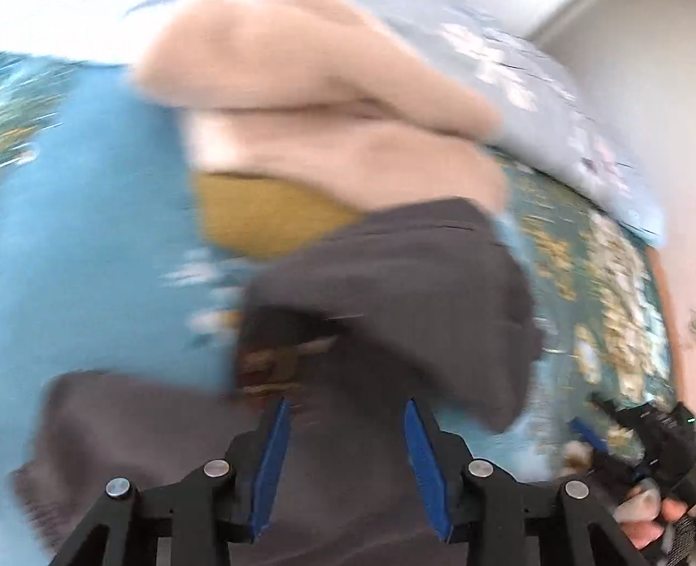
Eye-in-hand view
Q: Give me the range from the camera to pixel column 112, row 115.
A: 9.9 inches
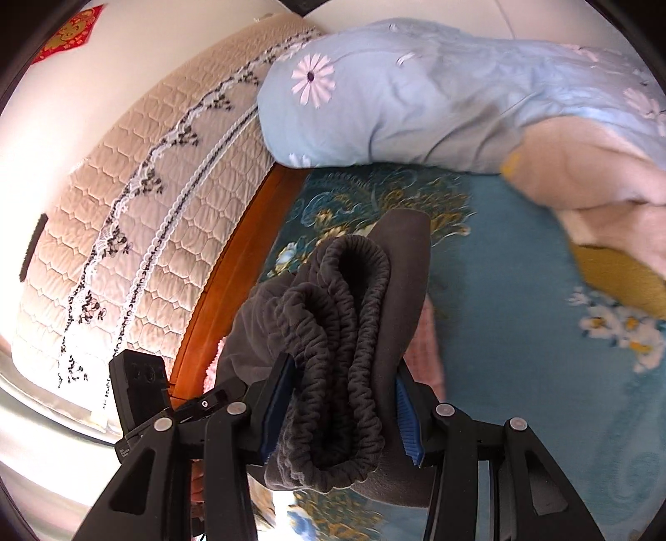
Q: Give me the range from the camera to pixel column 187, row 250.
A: 20.3 inches
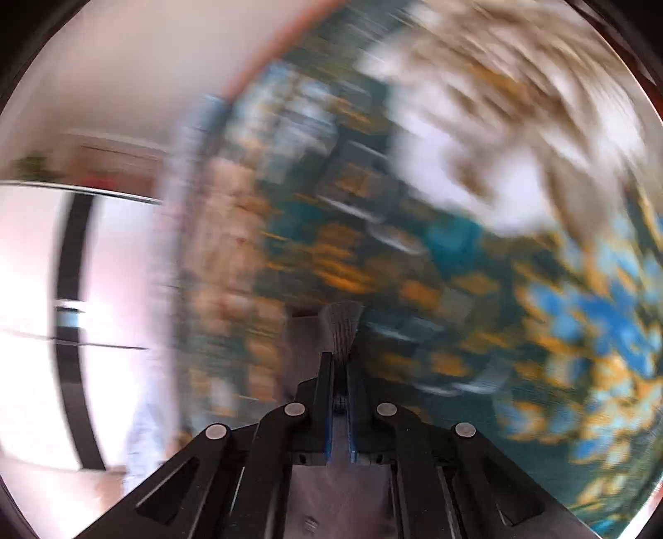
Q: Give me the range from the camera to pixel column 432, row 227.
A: 4.6 inches
